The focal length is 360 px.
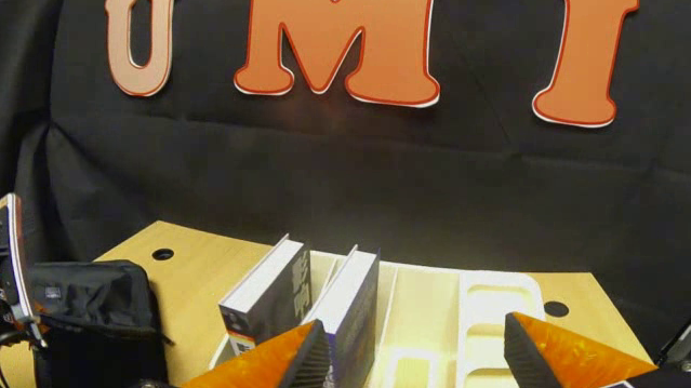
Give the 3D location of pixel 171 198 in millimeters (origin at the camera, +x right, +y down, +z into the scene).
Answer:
(-456, 20, 822)

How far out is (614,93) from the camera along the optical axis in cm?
45.4

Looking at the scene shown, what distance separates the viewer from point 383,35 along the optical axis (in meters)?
0.51

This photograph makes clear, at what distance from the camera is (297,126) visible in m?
0.63

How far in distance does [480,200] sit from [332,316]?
0.43 m

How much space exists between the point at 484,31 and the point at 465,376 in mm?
551

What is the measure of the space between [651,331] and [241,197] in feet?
4.21

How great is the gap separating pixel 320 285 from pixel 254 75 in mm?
433

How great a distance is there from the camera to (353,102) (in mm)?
584

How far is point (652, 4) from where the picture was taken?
34.4 centimetres

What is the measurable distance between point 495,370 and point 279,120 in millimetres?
574

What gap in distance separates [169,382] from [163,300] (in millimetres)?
219

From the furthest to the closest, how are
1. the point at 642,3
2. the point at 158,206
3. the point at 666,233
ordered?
the point at 158,206, the point at 666,233, the point at 642,3

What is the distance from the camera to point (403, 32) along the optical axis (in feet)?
1.63

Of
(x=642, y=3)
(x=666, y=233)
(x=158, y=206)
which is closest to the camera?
(x=642, y=3)

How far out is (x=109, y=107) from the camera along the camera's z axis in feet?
2.41

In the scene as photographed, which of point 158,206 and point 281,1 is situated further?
point 158,206

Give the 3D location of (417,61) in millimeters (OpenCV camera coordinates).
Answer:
(113, -245, 516)

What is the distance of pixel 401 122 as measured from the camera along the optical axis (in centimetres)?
58.4

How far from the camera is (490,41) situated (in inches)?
18.64

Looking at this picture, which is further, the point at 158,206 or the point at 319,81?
the point at 158,206

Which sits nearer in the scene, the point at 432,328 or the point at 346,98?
the point at 432,328

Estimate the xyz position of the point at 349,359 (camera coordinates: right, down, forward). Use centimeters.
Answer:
(-0.2, 20.4, 33.8)
